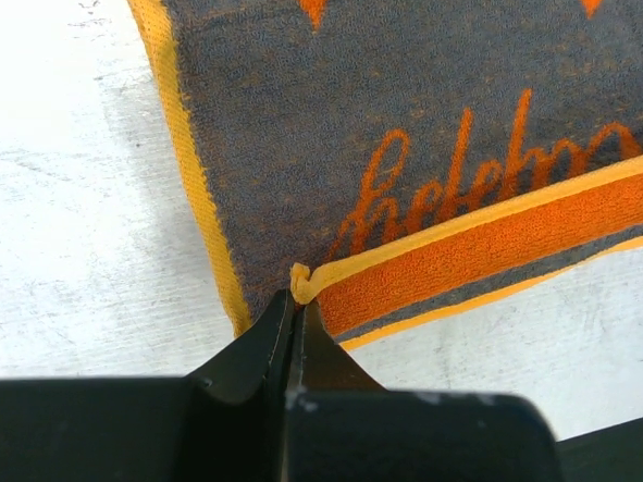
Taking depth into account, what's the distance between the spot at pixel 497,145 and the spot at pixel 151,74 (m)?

The Euclidean distance from the spot at pixel 497,145 to the spot at pixel 151,74 measures 0.149 m.

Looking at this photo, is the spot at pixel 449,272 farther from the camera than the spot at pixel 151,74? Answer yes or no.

Yes.

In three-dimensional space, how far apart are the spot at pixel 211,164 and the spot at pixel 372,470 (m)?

The 3D distance between the spot at pixel 211,164 and the spot at pixel 372,470 comes to 0.154 m.

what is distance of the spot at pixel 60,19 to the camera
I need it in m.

The scene depth at the spot at pixel 60,19 is 0.146 m.

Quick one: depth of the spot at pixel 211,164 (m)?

From where the picture was taken, the spot at pixel 211,164 is about 0.168 m away.

